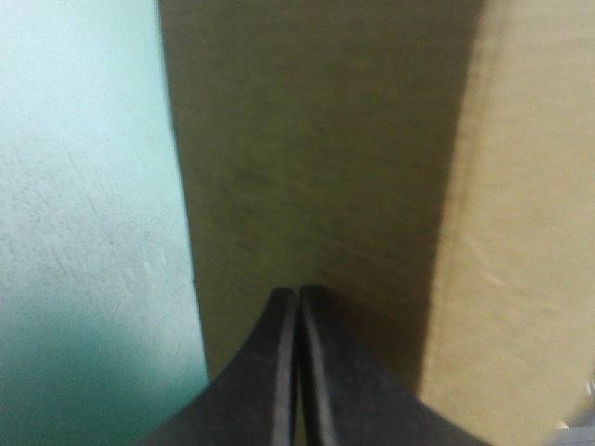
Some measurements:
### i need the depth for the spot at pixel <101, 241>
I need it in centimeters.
43.1 centimeters.

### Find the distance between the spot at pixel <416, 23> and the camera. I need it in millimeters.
82 millimeters.

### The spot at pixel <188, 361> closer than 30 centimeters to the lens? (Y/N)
N.

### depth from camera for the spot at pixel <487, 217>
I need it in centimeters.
9.1 centimeters.

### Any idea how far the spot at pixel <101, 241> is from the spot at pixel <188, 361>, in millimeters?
138 millimeters.

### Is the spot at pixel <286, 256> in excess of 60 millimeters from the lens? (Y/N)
Y.

